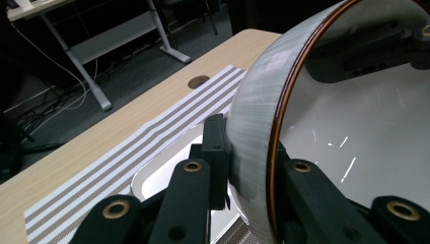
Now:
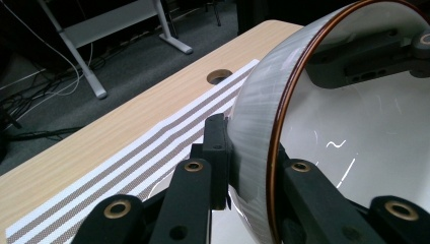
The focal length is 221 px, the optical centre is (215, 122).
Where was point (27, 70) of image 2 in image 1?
[39, 88]
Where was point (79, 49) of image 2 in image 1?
[85, 65]
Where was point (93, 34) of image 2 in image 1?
[97, 50]
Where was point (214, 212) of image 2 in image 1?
hidden
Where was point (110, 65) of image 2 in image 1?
[114, 78]
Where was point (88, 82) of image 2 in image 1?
[94, 96]
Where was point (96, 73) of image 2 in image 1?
[102, 87]
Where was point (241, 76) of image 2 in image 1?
[217, 80]
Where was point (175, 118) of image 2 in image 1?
[159, 119]
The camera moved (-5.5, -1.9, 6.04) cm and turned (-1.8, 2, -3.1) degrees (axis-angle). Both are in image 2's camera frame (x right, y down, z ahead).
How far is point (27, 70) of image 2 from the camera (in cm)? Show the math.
Same point in image 1: (39, 88)
Lens distortion: small
With the camera's turn undone = (39, 88) rotated by (1.8, -2, 3.1) degrees = (27, 70)
Shift in x = 27 - 27 = 0 px, too small to triangulate
Depth ≈ 170.9 cm
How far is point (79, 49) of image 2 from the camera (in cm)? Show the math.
Same point in image 1: (85, 65)
Lens distortion: small
With the camera's turn undone = (85, 65) rotated by (1.8, -2, 3.1) degrees = (77, 49)
Shift in x = 77 - 79 = -2 px, too small to triangulate
Depth ≈ 170.8 cm
